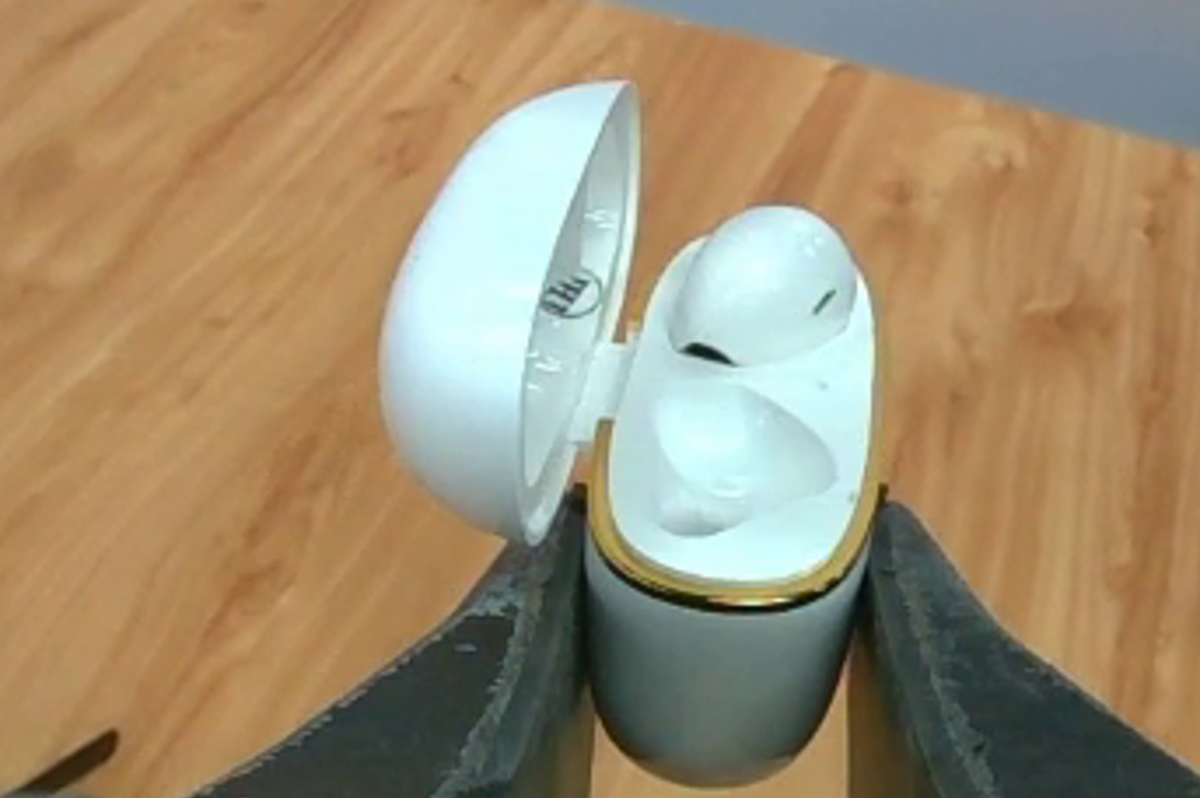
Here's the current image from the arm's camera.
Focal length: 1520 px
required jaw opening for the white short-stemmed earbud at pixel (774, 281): 0.016 metres
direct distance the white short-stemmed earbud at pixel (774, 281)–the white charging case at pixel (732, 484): 0.025 metres
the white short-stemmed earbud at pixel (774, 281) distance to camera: 0.132 metres
